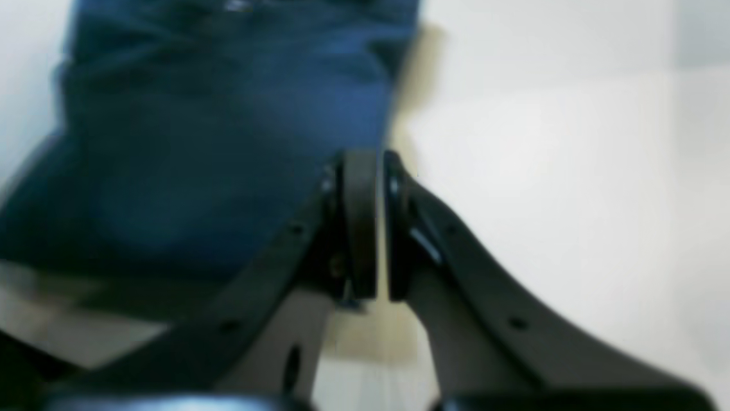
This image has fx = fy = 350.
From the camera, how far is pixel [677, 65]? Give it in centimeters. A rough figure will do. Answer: 24 centimeters
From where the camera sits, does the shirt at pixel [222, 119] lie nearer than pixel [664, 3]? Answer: Yes
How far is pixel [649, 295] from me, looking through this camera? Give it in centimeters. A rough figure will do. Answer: 19 centimeters
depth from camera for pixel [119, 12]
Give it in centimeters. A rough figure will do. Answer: 20 centimeters
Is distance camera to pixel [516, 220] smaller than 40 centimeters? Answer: Yes
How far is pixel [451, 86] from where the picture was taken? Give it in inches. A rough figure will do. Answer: 9 inches
